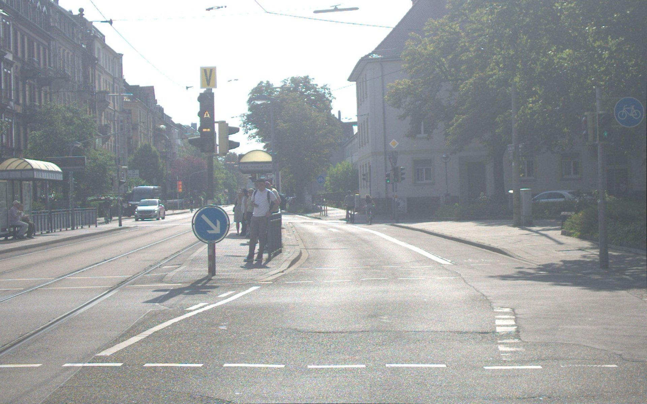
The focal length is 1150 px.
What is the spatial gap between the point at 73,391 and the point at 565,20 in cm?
2192

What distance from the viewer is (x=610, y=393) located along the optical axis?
8.58m

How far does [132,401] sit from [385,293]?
30.5 ft

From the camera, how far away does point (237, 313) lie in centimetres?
1461

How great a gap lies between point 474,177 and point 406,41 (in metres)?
10.3

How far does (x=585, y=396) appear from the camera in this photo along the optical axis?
851 centimetres

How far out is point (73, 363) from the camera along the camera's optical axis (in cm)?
1032

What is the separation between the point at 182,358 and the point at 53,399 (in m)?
2.14

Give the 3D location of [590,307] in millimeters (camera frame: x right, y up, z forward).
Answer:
(3458, -1406, 14839)

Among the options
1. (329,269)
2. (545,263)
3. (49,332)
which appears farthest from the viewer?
(545,263)

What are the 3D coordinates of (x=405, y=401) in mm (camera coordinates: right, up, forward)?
(614, -1473, 8407)

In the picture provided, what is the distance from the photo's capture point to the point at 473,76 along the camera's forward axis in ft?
225

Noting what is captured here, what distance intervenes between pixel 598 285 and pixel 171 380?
10.4 meters

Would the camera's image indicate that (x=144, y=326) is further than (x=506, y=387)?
Yes

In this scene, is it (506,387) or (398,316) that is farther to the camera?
(398,316)

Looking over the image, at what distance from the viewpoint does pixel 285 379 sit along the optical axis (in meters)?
9.30

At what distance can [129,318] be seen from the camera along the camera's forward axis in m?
14.0

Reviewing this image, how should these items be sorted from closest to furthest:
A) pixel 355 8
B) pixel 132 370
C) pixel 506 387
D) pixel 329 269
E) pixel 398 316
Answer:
pixel 506 387
pixel 132 370
pixel 398 316
pixel 329 269
pixel 355 8

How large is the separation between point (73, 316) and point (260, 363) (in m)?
5.02

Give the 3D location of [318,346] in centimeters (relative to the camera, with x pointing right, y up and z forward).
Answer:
(-3, -147, 1148)

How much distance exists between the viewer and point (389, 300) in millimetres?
16079

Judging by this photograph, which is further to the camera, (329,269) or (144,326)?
(329,269)

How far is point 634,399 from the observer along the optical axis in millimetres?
8460
